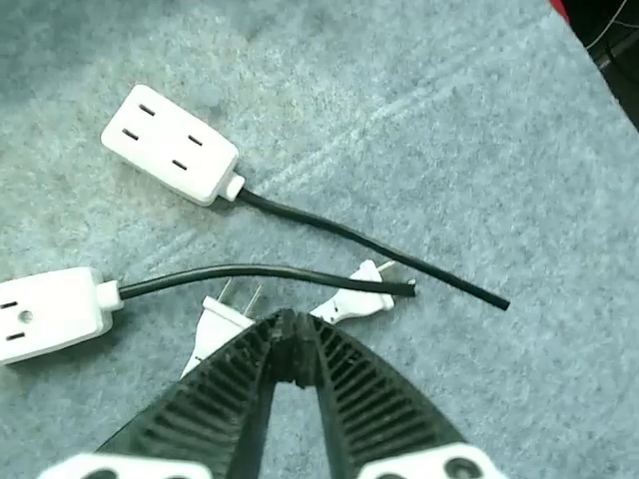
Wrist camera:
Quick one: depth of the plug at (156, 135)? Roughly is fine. roughly 19cm
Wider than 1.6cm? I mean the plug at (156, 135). yes
